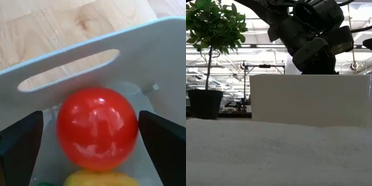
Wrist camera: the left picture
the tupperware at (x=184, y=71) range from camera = 10.7 cm
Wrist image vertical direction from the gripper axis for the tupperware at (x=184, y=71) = up
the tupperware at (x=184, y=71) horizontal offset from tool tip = right 5.6 cm
